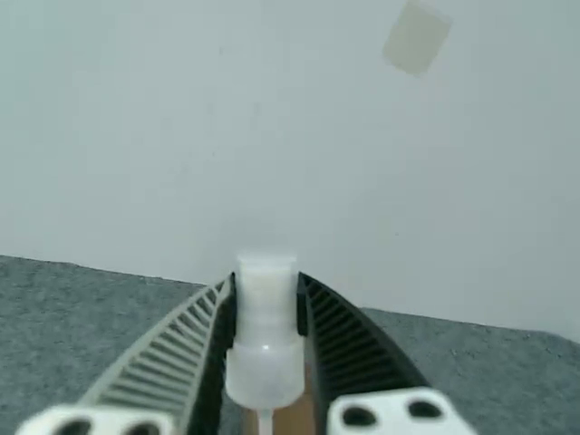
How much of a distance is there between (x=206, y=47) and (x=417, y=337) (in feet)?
1.460

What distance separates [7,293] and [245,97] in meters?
0.318

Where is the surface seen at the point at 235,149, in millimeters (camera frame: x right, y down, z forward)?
(-59, -80, 450)

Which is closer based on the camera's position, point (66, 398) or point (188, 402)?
point (188, 402)

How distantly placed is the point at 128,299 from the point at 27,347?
0.106m

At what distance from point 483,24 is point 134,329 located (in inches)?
18.57

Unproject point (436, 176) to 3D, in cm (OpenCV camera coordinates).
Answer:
(17.8, -5.4, 49.5)

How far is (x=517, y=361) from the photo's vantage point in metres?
0.574

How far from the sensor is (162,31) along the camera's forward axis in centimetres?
37.8

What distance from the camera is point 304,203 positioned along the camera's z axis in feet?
1.630

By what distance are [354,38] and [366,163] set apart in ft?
0.450

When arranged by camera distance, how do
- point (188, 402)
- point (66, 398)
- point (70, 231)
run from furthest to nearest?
point (70, 231) > point (66, 398) > point (188, 402)

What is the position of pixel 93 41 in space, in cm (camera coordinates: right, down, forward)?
(-17.9, -16.5, 37.7)

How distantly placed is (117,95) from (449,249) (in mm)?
448

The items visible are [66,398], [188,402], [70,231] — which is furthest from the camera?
[70,231]

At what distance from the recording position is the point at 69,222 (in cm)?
47.6

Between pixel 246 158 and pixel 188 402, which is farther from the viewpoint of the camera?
pixel 246 158

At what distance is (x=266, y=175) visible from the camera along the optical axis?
0.472 metres

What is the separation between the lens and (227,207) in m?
0.489

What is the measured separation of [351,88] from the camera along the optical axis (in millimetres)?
427

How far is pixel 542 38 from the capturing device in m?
0.423

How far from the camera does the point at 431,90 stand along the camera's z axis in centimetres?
43.8

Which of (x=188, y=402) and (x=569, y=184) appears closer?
(x=188, y=402)
